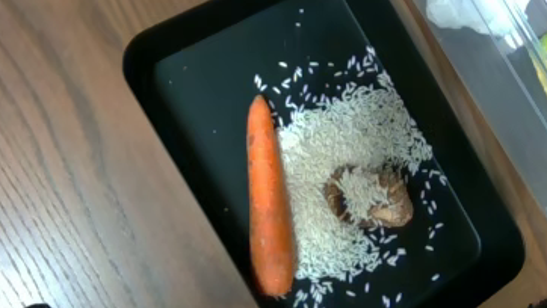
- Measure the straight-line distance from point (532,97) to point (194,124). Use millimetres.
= 233
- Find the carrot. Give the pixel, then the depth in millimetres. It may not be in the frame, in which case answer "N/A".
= (269,192), 332 mm
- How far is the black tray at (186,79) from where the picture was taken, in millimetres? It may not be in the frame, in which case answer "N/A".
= 351
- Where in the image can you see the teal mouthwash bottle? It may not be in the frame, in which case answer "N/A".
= N/A
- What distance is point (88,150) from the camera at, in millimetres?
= 335
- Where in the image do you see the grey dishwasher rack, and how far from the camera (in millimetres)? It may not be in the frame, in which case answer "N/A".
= N/A
